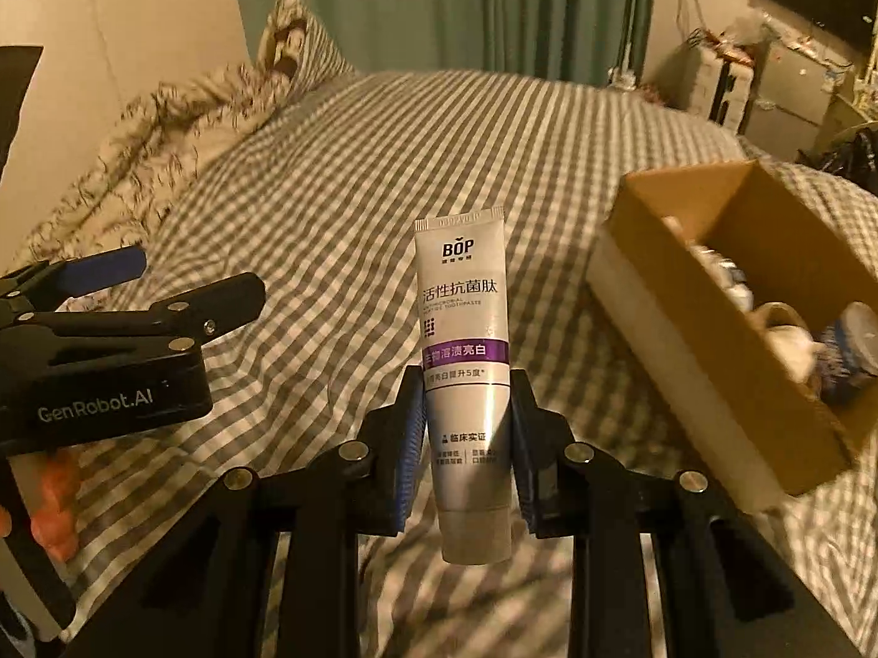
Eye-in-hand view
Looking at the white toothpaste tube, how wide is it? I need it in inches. The physical width of the white toothpaste tube comes out to 1.0 in.
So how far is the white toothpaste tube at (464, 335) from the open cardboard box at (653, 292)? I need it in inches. Measured in 3D, the distance from the white toothpaste tube to the open cardboard box is 5.7 in.
